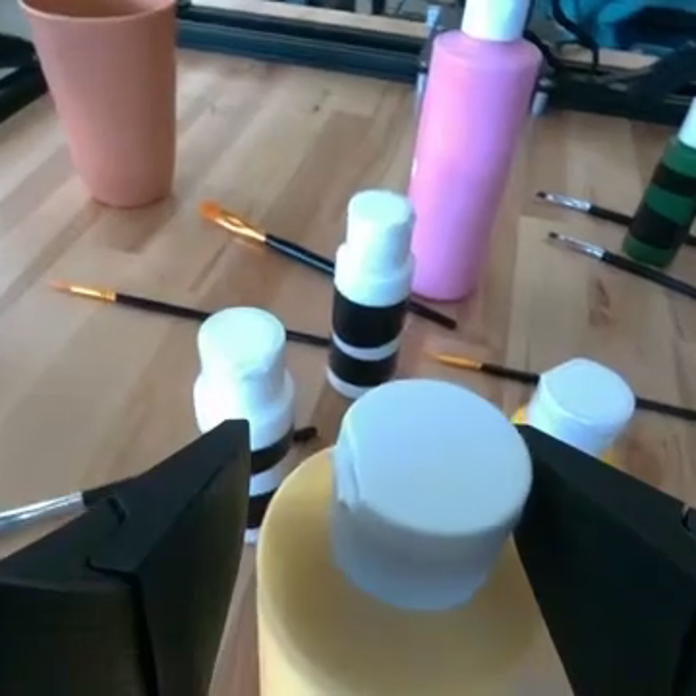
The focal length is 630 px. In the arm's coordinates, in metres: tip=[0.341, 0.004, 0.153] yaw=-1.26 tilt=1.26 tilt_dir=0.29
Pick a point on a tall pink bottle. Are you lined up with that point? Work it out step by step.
Tall pink bottle: pixel (486, 60)
Spot straight below the gripper: (378, 462)
Gap right in the picture ≈ 0.058 m
Gap up in the picture ≈ 0.218 m
Picture right, in the arm's axes = (cos(yaw), sin(yaw)) = (cos(-1.26), sin(-1.26)) = (0.306, -0.952)
Picture up, in the arm's axes = (-sin(yaw), cos(yaw)) = (0.952, 0.306)
Move = gap right * picture right + gap up * picture up = 0.058 * (0.306, -0.952) + 0.218 * (0.952, 0.306) = (0.225, 0.011) m
Target = tip + move = (0.341, 0.004) + (0.225, 0.011) = (0.566, 0.015) m
Length of the move = sqrt(0.225^2 + 0.011^2) = 0.225 m
Lined up (within 0.02 m)? 0.225 >= 0.02, so no
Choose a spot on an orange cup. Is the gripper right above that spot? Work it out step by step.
Orange cup: pixel (105, 39)
Spot straight below the gripper: (378, 462)
Gap right in the picture ≈ -0.127 m
Gap up in the picture ≈ 0.287 m
Picture right, in the arm's axes = (cos(yaw), sin(yaw)) = (cos(-1.26), sin(-1.26)) = (0.306, -0.952)
Picture up, in the arm's axes = (-sin(yaw), cos(yaw)) = (0.952, 0.306)
Move = gap right * picture right + gap up * picture up = -0.127 * (0.306, -0.952) + 0.287 * (0.952, 0.306) = (0.234, 0.209) m
Target = tip + move = (0.341, 0.004) + (0.234, 0.209) = (0.575, 0.213) m
Length of the move = sqrt(0.234^2 + 0.209^2) = 0.314 m
Lined up (within 0.02 m)? 0.314 >= 0.02, so no
